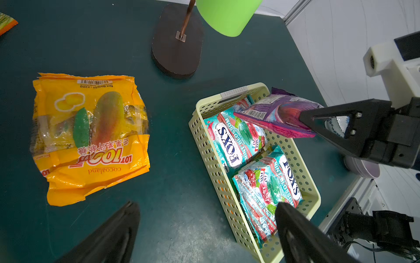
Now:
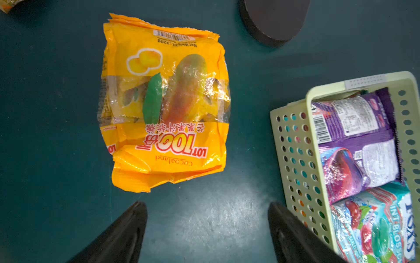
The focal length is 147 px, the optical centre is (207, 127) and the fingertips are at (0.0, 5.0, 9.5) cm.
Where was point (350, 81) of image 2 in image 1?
[224, 92]
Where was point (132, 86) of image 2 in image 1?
[62, 120]
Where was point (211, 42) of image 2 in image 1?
[125, 82]
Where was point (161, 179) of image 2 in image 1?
[94, 187]
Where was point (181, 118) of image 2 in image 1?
[109, 137]
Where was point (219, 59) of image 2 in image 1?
[132, 92]
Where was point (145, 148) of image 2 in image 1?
[78, 166]
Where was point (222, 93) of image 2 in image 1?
[139, 114]
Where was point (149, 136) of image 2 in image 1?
[81, 157]
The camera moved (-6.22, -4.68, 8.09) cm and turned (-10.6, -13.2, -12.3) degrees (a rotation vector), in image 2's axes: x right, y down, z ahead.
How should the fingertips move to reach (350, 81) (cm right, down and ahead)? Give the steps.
Same point in image 1: (224, 92)
Lens distortion: small
Without the rotation = (224, 92) rotated by (10.6, 13.2, 12.3) degrees = (273, 67)
Disparity in x = 273 - 350 = -77 px
Pixels from centre = 273 - 207 = 66 px
Depth = (focal length * move right - pixels from centre * move ahead) / disparity = (147 * (-6.22) - 66 * 8.09) / (-77) = (-914.34 - 533.94) / (-77) = -1448.28 / (-77) = 18.8 cm
Right of the camera: about 18.3 cm
Down from the camera: about -5.5 cm
From the fingertips = (right, down, depth) - fingertips = (18.3, -5.5, 18.8) - (0.0, 5.0, 9.5) = (18.3, -10.5, 9.3) cm
Between the fingers? no
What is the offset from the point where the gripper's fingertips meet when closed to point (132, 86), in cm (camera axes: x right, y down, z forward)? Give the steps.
Same point in image 1: (62, 120)
Lens distortion: small, but non-square pixels can throw off triangulation
Depth by eye: about 15.0 cm
Right of the camera: about -7.6 cm
Down from the camera: about -3.9 cm
From the fingertips = (right, down, depth) - fingertips = (-7.6, -3.9, 15.0) - (0.0, 5.0, 9.5) = (-7.6, -8.9, 5.5) cm
Between the fingers? no
